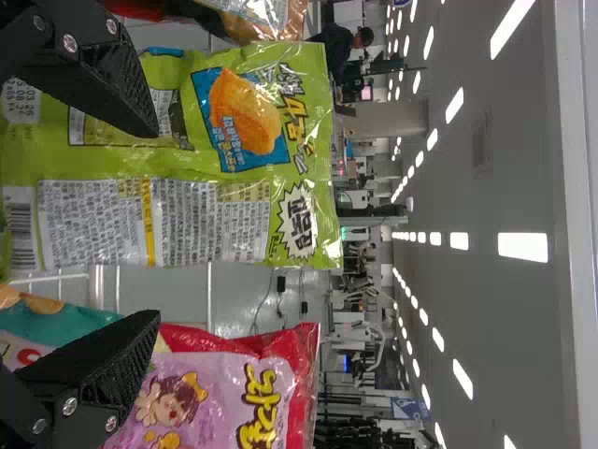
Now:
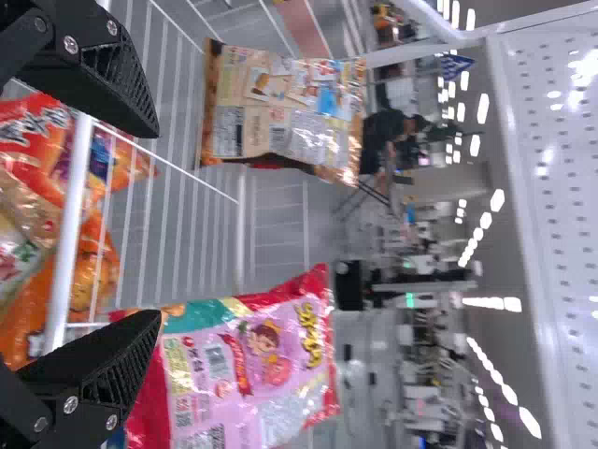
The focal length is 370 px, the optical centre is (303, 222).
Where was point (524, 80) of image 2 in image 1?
out of view
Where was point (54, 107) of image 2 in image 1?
out of view
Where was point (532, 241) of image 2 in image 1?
[579, 160]
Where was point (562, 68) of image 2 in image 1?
out of view
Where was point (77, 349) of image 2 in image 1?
on the gripper
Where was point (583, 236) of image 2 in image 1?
out of view
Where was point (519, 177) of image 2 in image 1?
[569, 51]
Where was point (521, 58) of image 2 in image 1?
out of view
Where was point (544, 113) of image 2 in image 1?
out of view
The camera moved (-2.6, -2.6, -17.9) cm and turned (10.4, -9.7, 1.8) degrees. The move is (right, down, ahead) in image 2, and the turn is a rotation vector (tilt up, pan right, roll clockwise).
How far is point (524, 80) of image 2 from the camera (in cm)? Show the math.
Same point in image 1: out of view, so can't triangulate
Depth by eye ≈ 43.0 cm
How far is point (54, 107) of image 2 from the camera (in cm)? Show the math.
Same point in image 1: out of view, so can't triangulate
Depth by eye ≈ 45.5 cm
